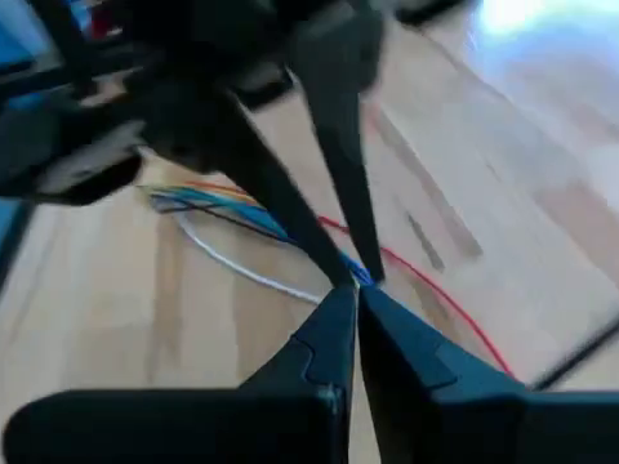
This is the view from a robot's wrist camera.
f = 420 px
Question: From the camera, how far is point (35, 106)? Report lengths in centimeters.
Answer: About 12.7 centimeters.

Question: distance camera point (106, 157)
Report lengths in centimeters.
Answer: About 14.4 centimeters.

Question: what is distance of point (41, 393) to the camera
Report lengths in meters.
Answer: About 0.203 meters.

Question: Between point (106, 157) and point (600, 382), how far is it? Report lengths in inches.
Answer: About 8.0 inches.

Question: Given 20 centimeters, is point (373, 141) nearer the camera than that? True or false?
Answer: False.

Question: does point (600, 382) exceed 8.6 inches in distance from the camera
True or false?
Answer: False.

